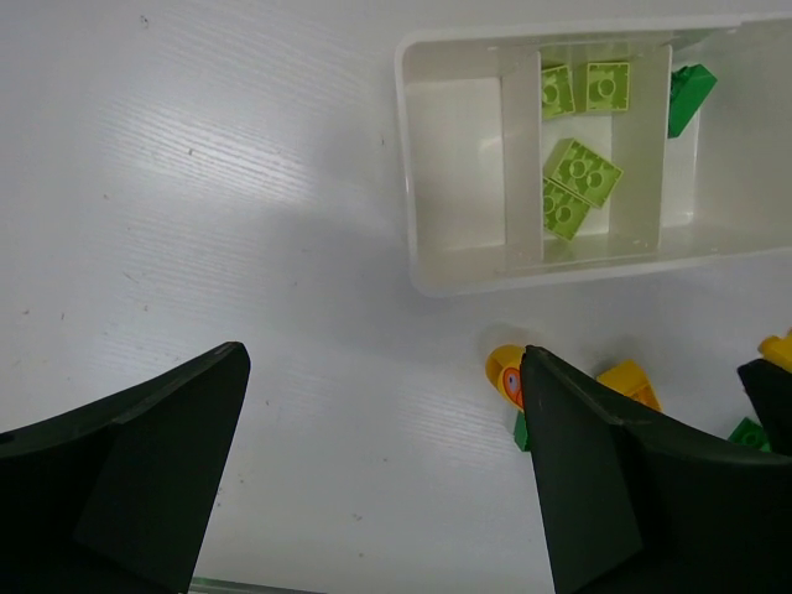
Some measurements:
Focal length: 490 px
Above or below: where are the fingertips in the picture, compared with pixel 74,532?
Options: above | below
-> above
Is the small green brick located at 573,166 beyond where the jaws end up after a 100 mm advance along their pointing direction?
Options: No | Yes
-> Yes
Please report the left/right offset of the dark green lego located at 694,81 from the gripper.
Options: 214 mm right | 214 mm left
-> 214 mm right
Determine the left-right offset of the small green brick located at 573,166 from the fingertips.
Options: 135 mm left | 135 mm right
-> 135 mm right
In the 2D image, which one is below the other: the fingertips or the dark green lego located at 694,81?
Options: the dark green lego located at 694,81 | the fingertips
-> the fingertips
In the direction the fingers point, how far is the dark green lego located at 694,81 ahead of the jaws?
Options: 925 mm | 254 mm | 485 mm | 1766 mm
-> 254 mm
